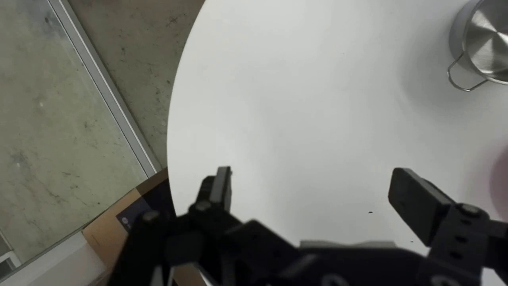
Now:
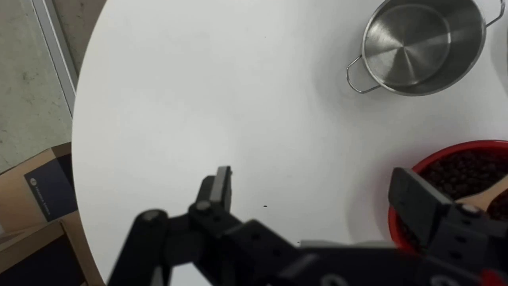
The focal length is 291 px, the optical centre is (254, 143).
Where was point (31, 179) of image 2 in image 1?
[123, 218]
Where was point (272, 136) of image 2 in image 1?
[368, 145]
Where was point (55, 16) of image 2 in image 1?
[102, 65]
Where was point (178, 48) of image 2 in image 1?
[259, 81]
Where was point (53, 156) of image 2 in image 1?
[138, 195]
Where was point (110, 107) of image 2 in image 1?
[201, 147]
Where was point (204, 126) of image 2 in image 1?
[296, 149]
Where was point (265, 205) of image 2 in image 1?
[370, 213]
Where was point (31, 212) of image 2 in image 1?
hidden
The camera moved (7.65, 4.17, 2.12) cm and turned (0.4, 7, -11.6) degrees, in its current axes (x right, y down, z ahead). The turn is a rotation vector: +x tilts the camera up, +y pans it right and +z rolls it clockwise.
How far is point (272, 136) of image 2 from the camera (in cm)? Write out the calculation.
Match in image 1: (368, 145)
Lens distortion: small
With the camera's turn undone = (368, 145) rotated by (-0.4, -7, 11.6) degrees = (326, 165)
Shift in x = 326 - 272 = 54 px
Pixels from centre = 326 - 254 = 72 px
Depth = (focal length * move right - pixels from centre * move ahead) / shift = (291 * 7.65 - 72 * 2.12) / 54 = (2226.15 - 152.64) / 54 = 2073.51 / 54 = 38.4 cm
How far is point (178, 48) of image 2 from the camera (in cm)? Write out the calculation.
Match in image 1: (259, 81)
Lens distortion: small
With the camera's turn undone = (259, 81) rotated by (-0.4, -7, 11.6) degrees = (236, 82)
Shift in x = 236 - 178 = 58 px
Pixels from centre = 236 - 254 = -18 px
Depth = (focal length * move right - pixels from centre * move ahead) / shift = (291 * 7.65 - (-18) * 2.12) / 58 = (2226.15 - (-38.16)) / 58 = 2264.31 / 58 = 39.0 cm
